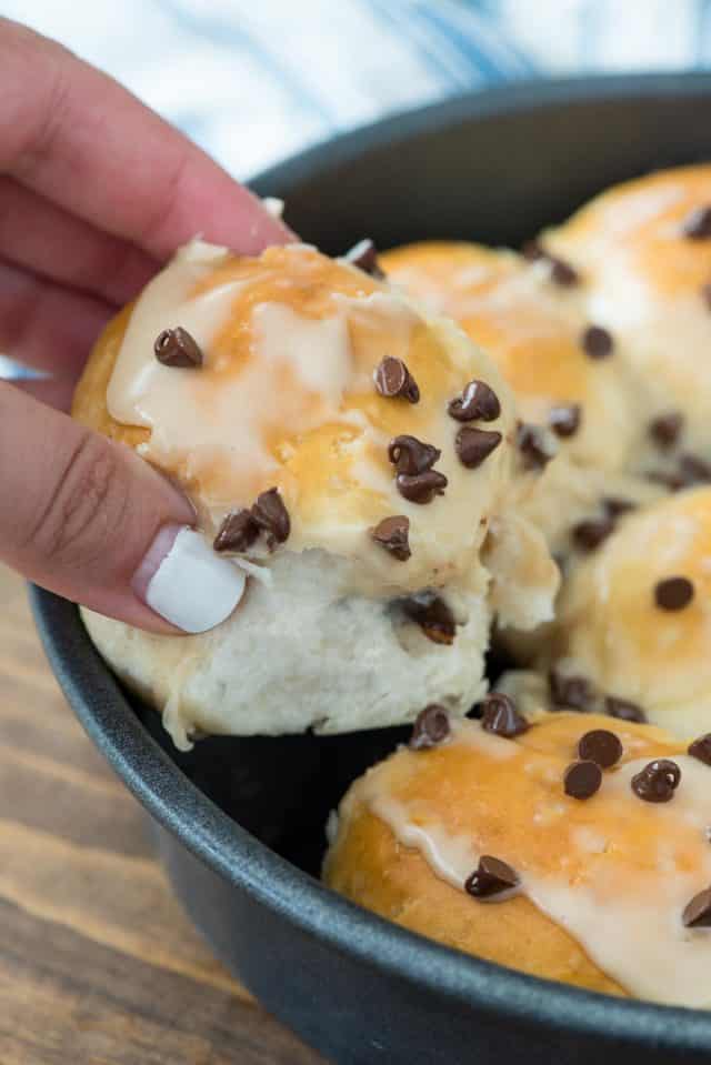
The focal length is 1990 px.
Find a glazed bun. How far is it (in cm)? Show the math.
Pixel: (318, 490)
Endpoints: (224, 250), (398, 721)
Span in pixels = sqrt((398 - 224)**2 + (721 - 250)**2) = 502 px
Real span ~ 7.3 cm
Distance from the camera = focal length * real span / span in pixels = 1990 * 7.3 / 502 = 28.9 cm
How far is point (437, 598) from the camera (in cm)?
29.8
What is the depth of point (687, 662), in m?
0.315
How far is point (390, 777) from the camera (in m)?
0.293
